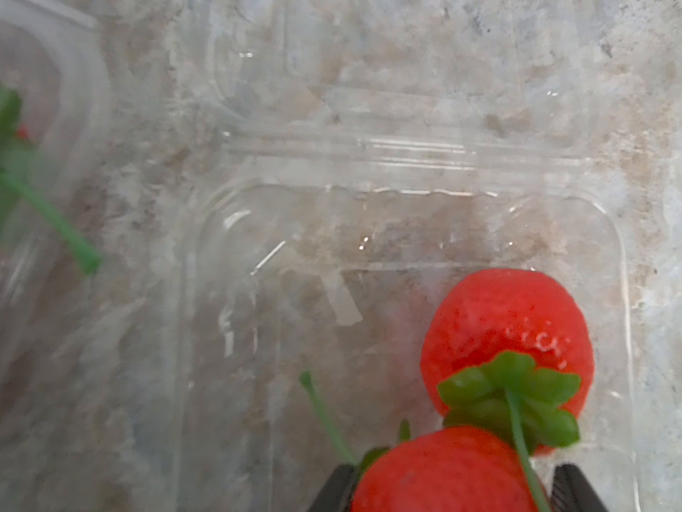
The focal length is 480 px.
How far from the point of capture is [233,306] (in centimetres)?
12.9

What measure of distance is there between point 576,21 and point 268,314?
0.130 meters

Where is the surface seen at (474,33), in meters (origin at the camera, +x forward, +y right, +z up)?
(0.139, 0.041, 0.065)

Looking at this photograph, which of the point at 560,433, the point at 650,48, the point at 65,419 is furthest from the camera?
the point at 650,48

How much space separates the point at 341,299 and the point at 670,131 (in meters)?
0.127

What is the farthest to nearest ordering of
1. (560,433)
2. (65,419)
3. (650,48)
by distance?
(650,48) > (65,419) > (560,433)

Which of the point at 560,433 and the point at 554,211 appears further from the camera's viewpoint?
the point at 554,211

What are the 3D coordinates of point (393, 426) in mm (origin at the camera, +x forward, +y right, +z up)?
(131, 15, -42)

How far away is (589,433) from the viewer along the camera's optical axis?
0.447ft

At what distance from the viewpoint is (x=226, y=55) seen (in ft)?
0.432

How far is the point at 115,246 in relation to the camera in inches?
5.01

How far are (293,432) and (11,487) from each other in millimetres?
56

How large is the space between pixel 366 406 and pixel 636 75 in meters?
0.136

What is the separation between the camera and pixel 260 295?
0.425 ft

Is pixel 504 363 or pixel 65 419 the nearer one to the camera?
pixel 504 363

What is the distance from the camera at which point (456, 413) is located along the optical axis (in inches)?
3.77

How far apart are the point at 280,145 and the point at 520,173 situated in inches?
2.78

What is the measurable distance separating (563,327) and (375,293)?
52 mm

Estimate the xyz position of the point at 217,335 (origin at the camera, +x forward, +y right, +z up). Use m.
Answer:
(0.128, -0.028, -0.017)

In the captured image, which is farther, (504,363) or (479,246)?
(479,246)

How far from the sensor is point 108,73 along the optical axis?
0.129m

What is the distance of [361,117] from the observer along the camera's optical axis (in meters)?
0.134

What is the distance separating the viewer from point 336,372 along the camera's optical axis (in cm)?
13.0
